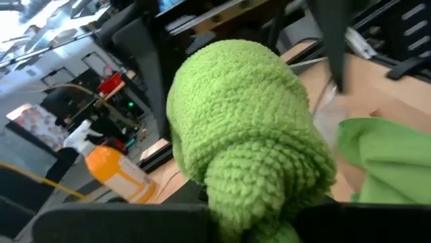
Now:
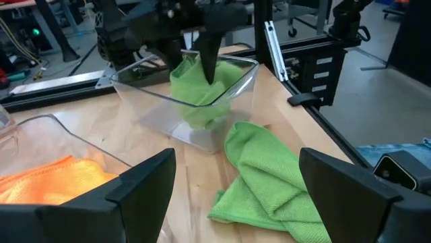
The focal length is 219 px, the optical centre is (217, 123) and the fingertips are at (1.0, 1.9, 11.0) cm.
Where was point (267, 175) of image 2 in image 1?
[406, 166]
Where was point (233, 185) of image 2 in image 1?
[366, 186]
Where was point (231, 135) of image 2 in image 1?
[340, 137]
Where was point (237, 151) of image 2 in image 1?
[354, 150]
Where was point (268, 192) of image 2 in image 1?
[416, 184]
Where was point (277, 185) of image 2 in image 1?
[423, 173]
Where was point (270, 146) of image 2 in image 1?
[391, 133]
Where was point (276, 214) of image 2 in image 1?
out of view
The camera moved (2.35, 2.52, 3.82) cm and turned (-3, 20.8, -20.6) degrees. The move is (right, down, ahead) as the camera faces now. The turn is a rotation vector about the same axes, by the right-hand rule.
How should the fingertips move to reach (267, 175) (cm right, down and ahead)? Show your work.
Same point in image 1: (406, 166)
Lens distortion: small, but the shift is too small to rely on once the turn is undone
Depth ≈ 26.2 cm
Right of the camera = (x - centre x) × depth / focal length = (267 - 217) × 26.2 / 219 = 6.0 cm
Down from the camera = (y - centre y) × depth / focal length = (175 - 123) × 26.2 / 219 = 6.2 cm
Offset = (right, down, depth) - fingertips = (6.0, 6.2, 26.2) - (1.0, 1.9, 11.0) = (5.0, 4.3, 15.2) cm
Between the fingers? no
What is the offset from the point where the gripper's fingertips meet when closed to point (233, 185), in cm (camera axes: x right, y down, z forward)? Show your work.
Same point in image 1: (366, 186)
Lens distortion: small, but the shift is too small to rely on once the turn is undone
Depth ≈ 27.8 cm
Right of the camera = (x - centre x) × depth / focal length = (233 - 217) × 27.8 / 219 = 2.0 cm
Down from the camera = (y - centre y) × depth / focal length = (185 - 123) × 27.8 / 219 = 7.9 cm
Offset = (right, down, depth) - fingertips = (2.0, 7.9, 27.8) - (1.0, 1.9, 11.0) = (1.0, 6.0, 16.8) cm
Between the fingers? no
